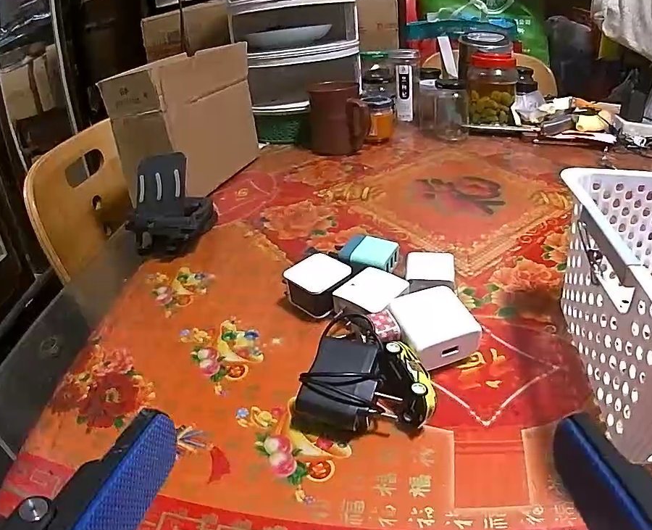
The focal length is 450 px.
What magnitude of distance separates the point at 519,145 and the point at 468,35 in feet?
0.80

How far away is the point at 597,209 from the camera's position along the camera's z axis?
9.53 inches

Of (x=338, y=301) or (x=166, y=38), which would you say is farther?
(x=166, y=38)

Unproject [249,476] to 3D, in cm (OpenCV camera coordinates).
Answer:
(-5.1, 13.3, 25.7)

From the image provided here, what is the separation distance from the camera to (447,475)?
243 mm

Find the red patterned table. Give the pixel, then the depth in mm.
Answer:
[203,481], 255 mm

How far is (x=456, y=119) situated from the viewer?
72.0cm

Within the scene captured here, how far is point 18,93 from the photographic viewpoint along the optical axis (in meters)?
1.26

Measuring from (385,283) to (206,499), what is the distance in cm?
22.0

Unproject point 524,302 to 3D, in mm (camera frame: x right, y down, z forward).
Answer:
(177, 33, 369)

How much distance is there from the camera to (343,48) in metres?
0.74

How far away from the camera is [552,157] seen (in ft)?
2.15

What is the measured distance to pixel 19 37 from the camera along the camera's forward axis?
1129mm

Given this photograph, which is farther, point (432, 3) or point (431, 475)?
point (432, 3)

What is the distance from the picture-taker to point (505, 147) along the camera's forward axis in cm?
70.3

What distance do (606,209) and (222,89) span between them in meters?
0.53

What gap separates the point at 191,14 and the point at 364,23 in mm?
480

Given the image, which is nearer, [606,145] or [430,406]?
[430,406]

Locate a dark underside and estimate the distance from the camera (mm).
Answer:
(310,283), 370 mm
